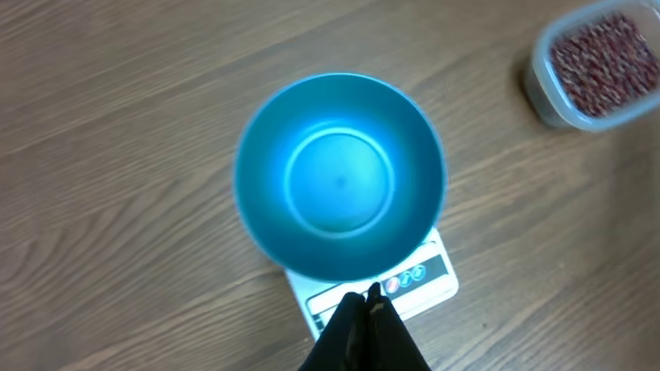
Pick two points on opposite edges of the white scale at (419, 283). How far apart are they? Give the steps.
Physical size ≈ 15.7 cm
Edges: (300, 308), (451, 265)
Size in the image = √((451 − 300)² + (308 − 265)²) = 157 px
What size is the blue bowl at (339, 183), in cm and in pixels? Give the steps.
Physical size ≈ 16.9 cm
Edges: (265, 251), (413, 103)
Size in the image = √((413 − 265)² + (251 − 103)²) = 209 px
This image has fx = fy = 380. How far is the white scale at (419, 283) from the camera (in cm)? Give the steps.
Distance = focal length × physical size ÷ size in the image = 380 × 15.7 ÷ 157 = 38.0 cm
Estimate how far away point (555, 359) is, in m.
0.405
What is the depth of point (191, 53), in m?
0.399
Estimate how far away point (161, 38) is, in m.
0.397
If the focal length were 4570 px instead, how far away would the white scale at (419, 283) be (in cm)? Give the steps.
Distance = focal length × physical size ÷ size in the image = 4570 × 15.7 ÷ 157 = 457.0 cm
